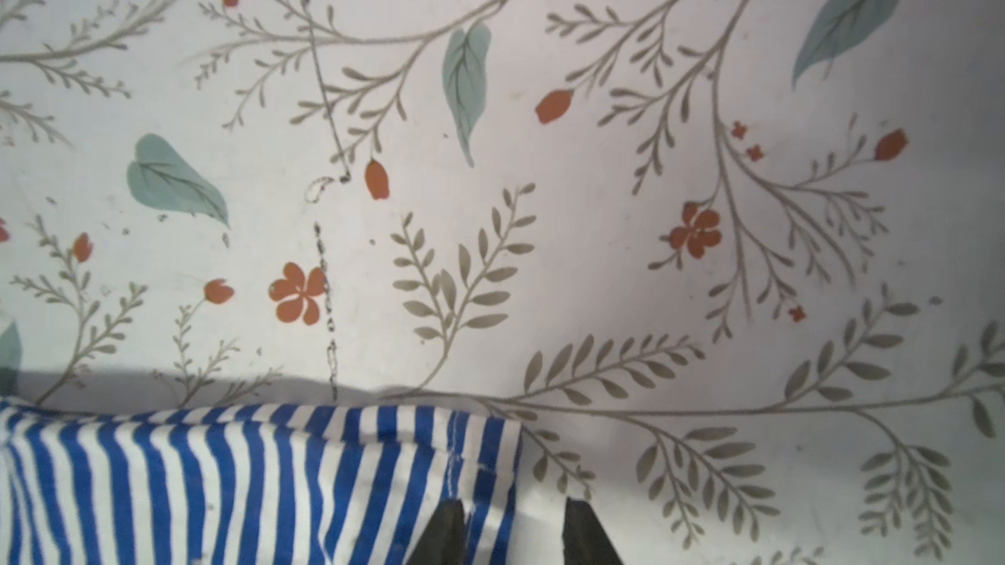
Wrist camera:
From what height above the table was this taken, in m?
0.109
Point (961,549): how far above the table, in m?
0.000
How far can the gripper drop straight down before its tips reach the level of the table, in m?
0.018
